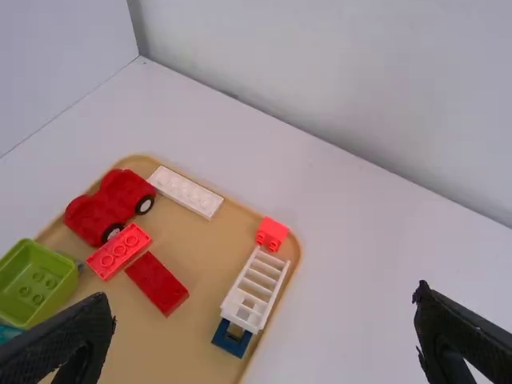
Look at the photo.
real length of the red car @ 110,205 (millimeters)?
close to 94 mm
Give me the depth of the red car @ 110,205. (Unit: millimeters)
That's 354 mm.
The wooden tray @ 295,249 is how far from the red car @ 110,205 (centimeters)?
They're about 22.1 cm apart.
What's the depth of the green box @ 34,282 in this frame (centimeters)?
Roughly 30.7 cm from the viewpoint.
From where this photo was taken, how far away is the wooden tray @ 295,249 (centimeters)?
Depth: 37.8 cm.
